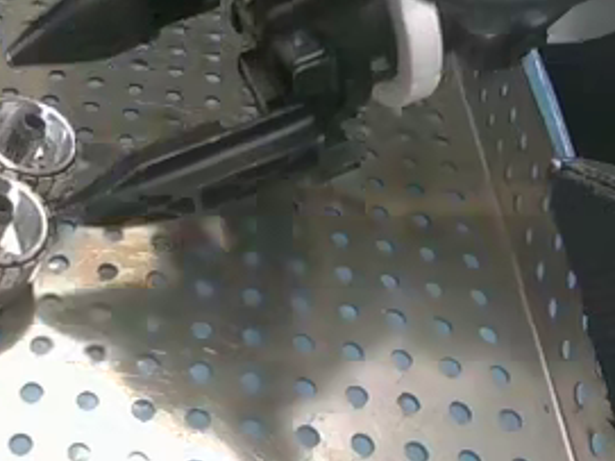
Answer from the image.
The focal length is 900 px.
depth from camera for the point at <393, 196>
Tell me briefly.
Answer: Around 30.9 cm.
Ranking the point at <105, 332> and the point at <445, 275> by distance from the camera, which comes out farther? Tell me briefly.
Answer: Farther: the point at <445, 275>
Tell me by how much the point at <498, 187> is farther from the camera than the point at <39, 443>. Tell me briefly.
Answer: I'd say 10.7 cm.
Find the depth of the point at <420, 300>. Tell me briefly.
Answer: 27.8 cm from the camera.
